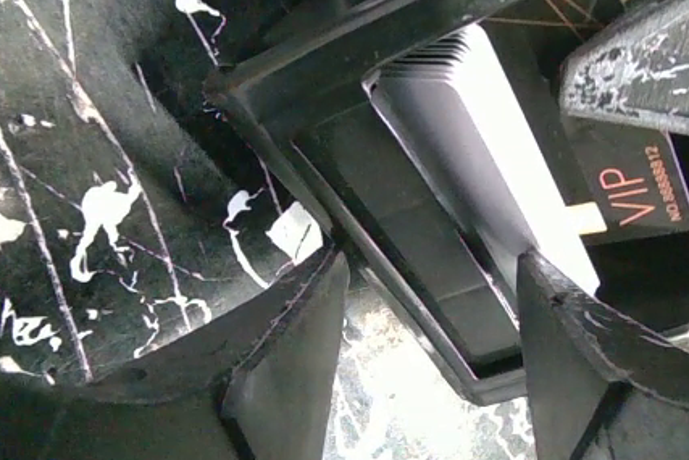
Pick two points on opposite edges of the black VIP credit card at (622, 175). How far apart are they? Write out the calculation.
Real span ≈ 2.1 cm
Endpoints: (587, 182), (678, 166)
Span in pixels = sqrt((678 - 587)^2 + (182 - 166)^2) = 92 px
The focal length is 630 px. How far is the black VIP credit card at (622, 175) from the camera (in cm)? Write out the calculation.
Depth = focal length * real span / span in pixels = 630 * 2.1 / 92 = 14.4 cm
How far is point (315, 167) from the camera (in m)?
0.13
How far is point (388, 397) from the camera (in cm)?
19.5
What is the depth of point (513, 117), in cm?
12.8
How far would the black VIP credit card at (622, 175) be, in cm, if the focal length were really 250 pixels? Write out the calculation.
Depth = focal length * real span / span in pixels = 250 * 2.1 / 92 = 5.7 cm
